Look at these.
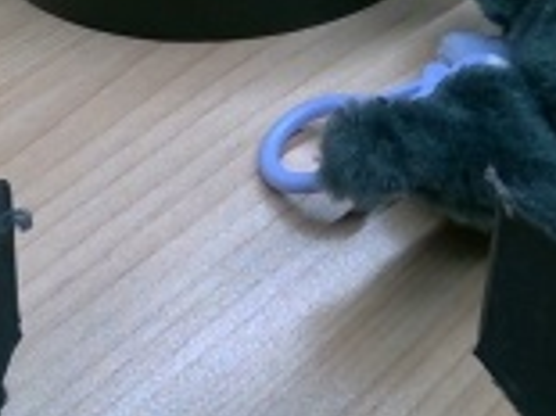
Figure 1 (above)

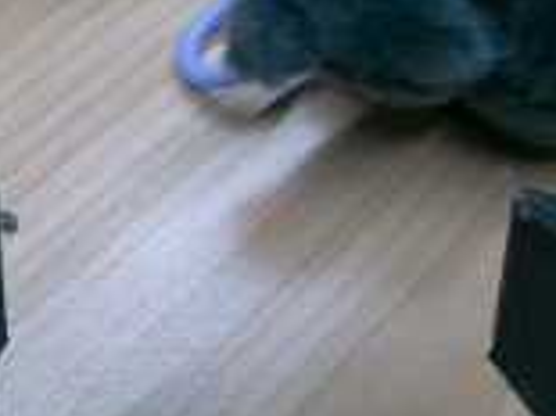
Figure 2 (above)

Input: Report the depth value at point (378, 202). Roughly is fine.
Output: roughly 15 cm
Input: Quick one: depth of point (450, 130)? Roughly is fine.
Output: roughly 16 cm
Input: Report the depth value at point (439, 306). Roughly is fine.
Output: roughly 14 cm
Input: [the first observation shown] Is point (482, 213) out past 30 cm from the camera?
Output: no
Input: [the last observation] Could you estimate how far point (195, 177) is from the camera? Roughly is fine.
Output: roughly 15 cm
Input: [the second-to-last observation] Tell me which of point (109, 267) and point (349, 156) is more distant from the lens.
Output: point (109, 267)
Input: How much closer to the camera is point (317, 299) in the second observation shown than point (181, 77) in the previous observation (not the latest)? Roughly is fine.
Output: 5 cm
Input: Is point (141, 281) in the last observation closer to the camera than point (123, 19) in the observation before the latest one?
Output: yes
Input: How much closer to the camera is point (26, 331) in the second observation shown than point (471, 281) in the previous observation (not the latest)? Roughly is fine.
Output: 3 cm
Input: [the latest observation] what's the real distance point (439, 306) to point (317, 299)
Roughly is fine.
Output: roughly 2 cm
